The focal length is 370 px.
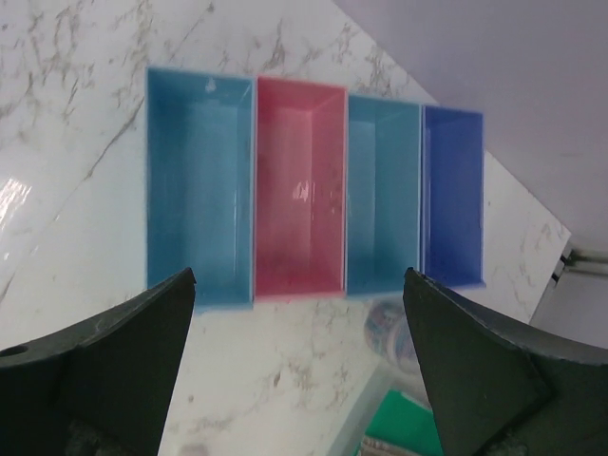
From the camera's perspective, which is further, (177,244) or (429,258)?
(429,258)

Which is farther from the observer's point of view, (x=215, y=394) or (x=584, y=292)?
(x=584, y=292)

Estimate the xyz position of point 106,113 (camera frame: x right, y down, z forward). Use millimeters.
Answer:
(-158, -94, 298)

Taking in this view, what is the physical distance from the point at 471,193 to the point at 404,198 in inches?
2.90

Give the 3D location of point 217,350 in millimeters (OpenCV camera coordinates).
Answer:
(-78, 111, 338)

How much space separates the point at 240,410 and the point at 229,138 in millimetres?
253

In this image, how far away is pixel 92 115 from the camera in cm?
29.5

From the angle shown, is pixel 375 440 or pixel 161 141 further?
pixel 375 440

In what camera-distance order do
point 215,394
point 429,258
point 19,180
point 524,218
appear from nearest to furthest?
point 19,180, point 215,394, point 429,258, point 524,218

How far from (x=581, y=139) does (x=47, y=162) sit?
1.542 feet

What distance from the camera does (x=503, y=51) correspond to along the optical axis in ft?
1.029

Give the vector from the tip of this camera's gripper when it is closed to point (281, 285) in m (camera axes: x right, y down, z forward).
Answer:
(-0.015, 0.027, 0.163)

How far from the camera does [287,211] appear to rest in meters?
0.355

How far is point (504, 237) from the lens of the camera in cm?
46.0

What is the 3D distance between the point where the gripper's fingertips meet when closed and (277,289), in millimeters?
153

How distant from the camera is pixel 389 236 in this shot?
1.200 ft

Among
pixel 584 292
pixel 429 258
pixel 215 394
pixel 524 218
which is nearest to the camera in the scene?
pixel 215 394

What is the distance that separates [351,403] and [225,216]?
0.777 feet

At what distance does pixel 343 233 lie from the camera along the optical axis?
29.8 centimetres

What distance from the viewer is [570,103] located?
1.058 feet

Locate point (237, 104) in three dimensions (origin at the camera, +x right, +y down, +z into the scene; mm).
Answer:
(-57, -109, 325)

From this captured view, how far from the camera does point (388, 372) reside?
406mm

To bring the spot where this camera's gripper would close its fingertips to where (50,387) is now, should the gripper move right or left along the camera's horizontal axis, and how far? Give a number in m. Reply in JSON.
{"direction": "left", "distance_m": 0.043}

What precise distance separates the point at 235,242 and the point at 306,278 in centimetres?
7.2

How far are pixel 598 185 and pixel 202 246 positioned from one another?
1.365 feet

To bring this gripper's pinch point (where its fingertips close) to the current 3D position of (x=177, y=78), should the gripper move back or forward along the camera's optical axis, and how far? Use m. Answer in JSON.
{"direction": "forward", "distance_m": 0.112}

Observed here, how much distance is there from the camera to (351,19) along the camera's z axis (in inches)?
14.68
